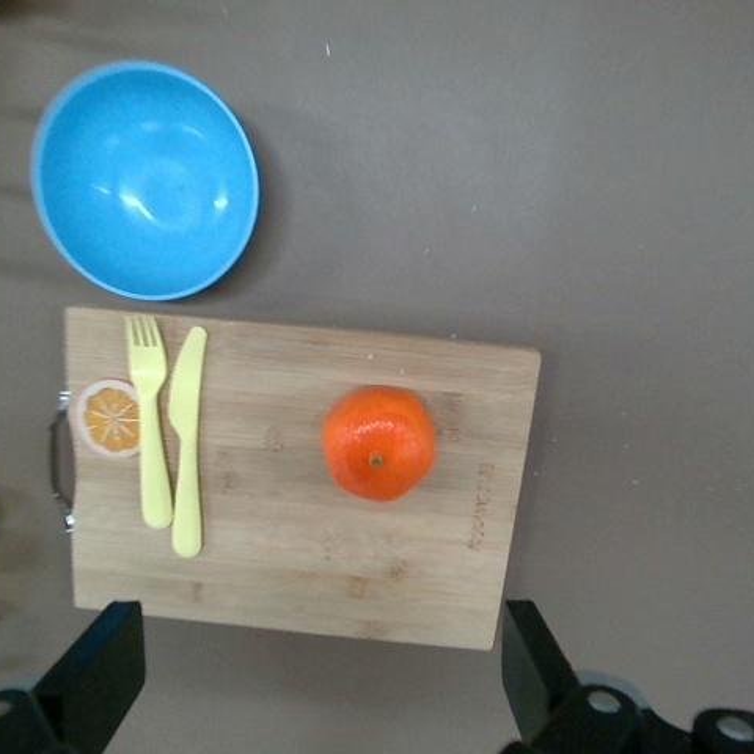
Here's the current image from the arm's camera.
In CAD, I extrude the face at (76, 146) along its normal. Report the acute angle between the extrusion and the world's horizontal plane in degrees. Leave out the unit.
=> 37
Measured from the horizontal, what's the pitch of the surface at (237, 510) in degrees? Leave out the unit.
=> 0
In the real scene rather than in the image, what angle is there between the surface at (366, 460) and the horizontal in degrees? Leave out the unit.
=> 7
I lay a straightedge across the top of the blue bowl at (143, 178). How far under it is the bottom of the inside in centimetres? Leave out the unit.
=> 4.2
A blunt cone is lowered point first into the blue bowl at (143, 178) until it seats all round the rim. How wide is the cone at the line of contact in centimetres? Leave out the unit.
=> 12.4
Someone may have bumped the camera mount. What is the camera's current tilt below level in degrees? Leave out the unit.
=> 77
